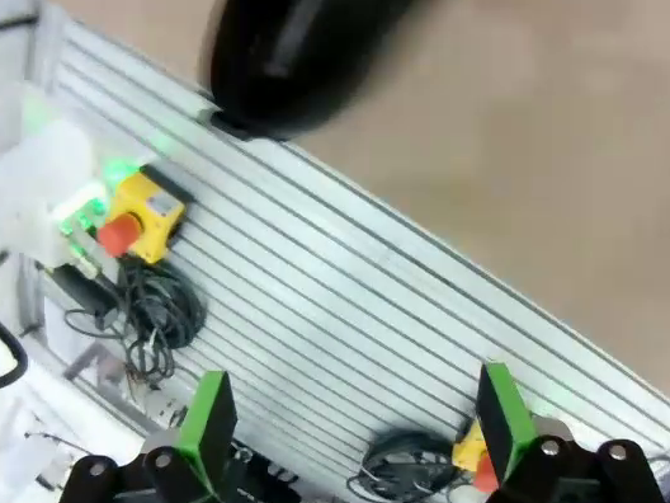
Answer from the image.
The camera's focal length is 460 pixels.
**Under 300 millimeters from the camera, point (215, 160)? Reply YES or NO.**
NO

**If I'm looking through this camera, how far away is point (26, 179)?**
roughly 431 millimeters

**Which object has the greater depth, point (322, 88) or point (312, 341)?**
point (312, 341)

**Tell which is farther away: point (439, 386) or point (537, 324).**
point (439, 386)

**What distance is point (432, 371) from the camera at?**
roughly 525 millimeters

**what is distance between point (26, 179) and point (439, 386)**
roughly 542 millimeters

**Estimate the true distance between point (215, 160) and point (432, 371).**
roughly 345 millimeters

